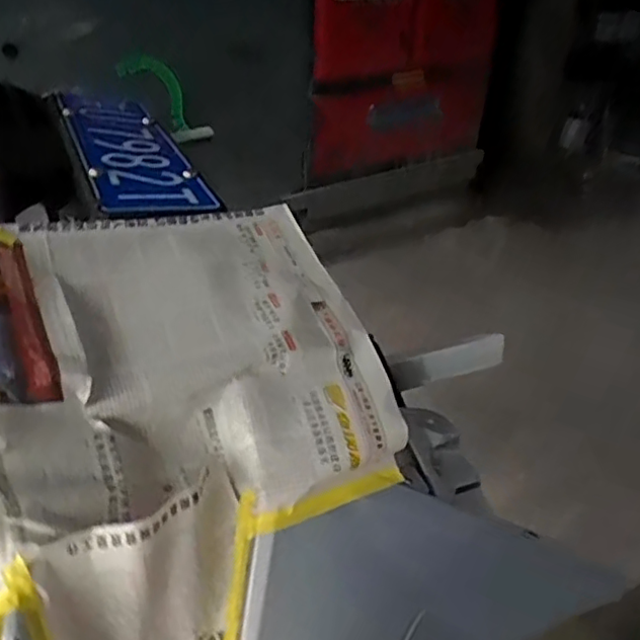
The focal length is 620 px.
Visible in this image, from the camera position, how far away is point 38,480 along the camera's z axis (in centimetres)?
43.9

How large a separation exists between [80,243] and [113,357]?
15.5 centimetres

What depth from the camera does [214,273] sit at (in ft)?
2.076

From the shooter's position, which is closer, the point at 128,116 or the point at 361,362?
the point at 361,362

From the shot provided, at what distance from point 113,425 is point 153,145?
465 millimetres

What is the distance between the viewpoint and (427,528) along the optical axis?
0.557 m

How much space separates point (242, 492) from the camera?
0.516 metres

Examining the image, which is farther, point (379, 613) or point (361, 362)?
point (361, 362)

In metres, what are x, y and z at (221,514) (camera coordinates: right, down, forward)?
(-0.081, 0.160, 0.513)

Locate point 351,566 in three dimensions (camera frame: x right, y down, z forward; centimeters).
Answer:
(2.7, 21.0, 53.3)

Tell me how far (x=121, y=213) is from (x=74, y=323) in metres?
0.168

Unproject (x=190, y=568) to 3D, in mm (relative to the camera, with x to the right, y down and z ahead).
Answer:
(-97, 187, 471)

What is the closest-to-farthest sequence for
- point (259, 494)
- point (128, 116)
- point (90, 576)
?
point (90, 576), point (259, 494), point (128, 116)

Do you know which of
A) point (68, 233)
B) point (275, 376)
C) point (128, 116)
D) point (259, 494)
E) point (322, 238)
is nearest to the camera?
point (259, 494)

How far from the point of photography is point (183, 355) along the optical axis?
0.558 metres

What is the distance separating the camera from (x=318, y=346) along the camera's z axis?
58.9 cm

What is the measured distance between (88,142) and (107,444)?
1.597ft

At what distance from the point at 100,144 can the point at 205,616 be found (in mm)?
603

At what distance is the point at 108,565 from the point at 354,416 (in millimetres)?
228

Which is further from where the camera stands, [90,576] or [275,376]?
[275,376]

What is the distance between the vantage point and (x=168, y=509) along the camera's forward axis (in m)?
0.453

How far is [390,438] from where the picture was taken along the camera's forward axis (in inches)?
21.85

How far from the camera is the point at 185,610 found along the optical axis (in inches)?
18.66
